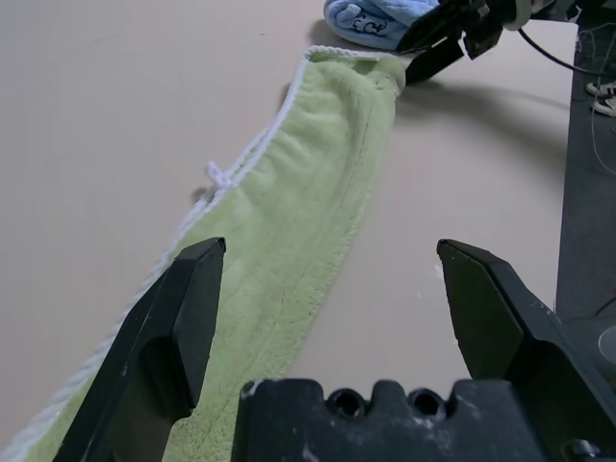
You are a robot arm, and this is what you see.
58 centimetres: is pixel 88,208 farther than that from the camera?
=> Nope.
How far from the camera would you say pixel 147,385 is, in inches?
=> The depth is 3.0 inches.
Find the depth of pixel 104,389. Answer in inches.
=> About 2.6 inches from the camera.
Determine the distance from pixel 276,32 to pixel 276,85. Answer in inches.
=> Roughly 6.5 inches in a straight line.
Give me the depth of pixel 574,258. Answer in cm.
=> That's 120.5 centimetres.
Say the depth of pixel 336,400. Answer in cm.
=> It's 6.2 centimetres away.
